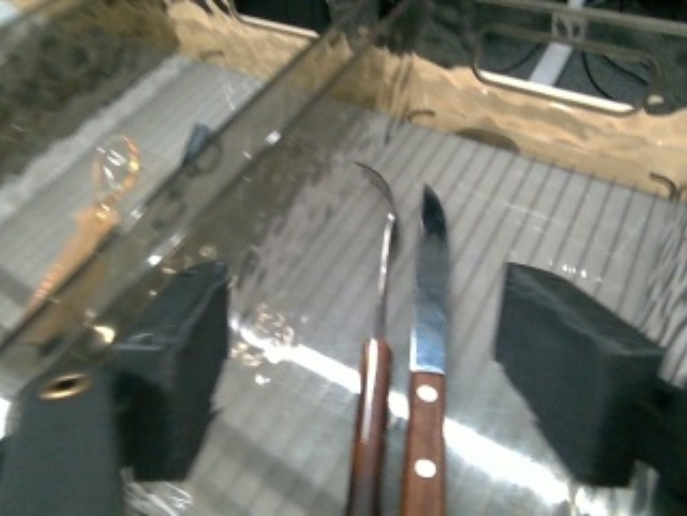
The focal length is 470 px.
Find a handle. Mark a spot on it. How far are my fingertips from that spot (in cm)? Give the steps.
Where the fingertips would meet: pixel (354, 285), depth: about 11.2 cm
Handle: pixel (424, 465), depth: about 16.3 cm
Ahead = object depth - fingertip depth = 16.3 - 11.2 = 5.1 cm
Right of the fingertips: about 2.9 cm
Down from the fingertips: about 6.6 cm
Total distance = sqrt(ahead^2 + right^2 + down^2) = sqrt(5.1^2 + 2.9^2 + 6.6^2) = 8.8 cm
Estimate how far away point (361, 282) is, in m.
0.222
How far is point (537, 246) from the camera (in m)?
0.223
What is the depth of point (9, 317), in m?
0.235
